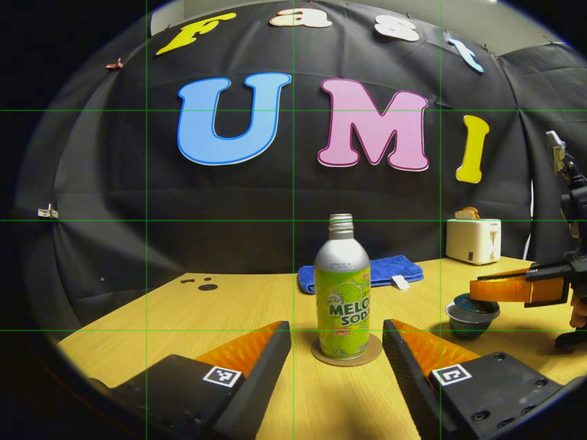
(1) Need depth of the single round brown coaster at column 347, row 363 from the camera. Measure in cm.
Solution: 19.1 centimeters
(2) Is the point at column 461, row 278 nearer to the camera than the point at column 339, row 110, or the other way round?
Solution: the point at column 461, row 278
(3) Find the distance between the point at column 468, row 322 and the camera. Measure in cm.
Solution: 16.8 centimeters
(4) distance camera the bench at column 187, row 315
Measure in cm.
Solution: 33.4 centimeters
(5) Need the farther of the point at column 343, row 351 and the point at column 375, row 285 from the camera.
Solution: the point at column 375, row 285
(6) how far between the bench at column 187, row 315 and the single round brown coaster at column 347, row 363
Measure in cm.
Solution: 29.8 centimeters
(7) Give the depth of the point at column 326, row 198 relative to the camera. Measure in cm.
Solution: 56.9 centimeters
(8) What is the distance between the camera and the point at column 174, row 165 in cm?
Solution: 52.0 centimeters
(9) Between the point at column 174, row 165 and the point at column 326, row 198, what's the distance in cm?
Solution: 43.9 centimeters
